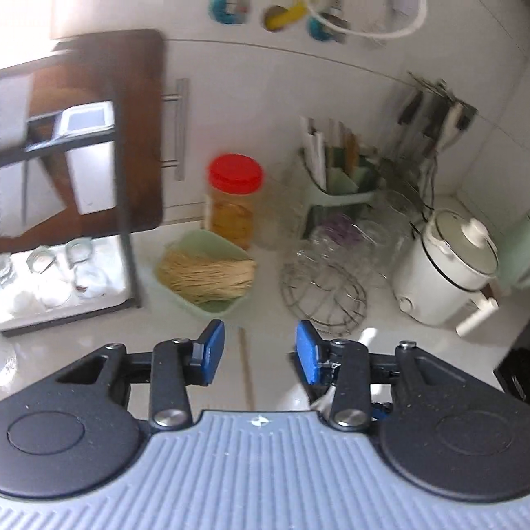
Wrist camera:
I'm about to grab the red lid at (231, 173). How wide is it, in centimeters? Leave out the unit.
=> 8.5
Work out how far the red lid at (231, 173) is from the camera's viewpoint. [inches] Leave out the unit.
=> 18.0
